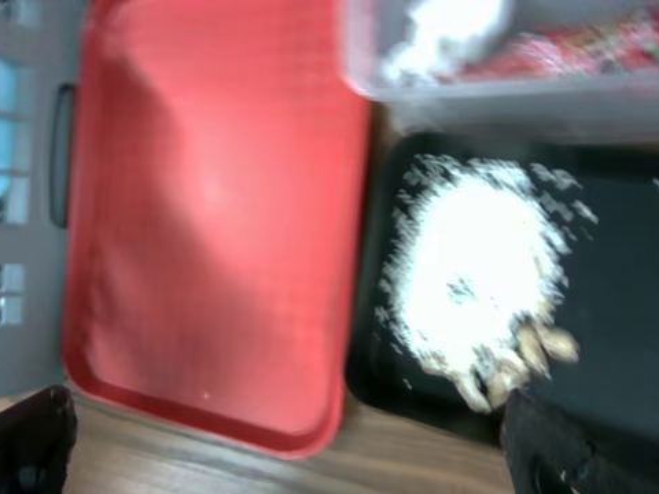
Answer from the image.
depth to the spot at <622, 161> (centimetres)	28.4
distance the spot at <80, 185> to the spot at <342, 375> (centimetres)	32.4
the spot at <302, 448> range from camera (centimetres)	34.4
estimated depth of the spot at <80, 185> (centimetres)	42.7
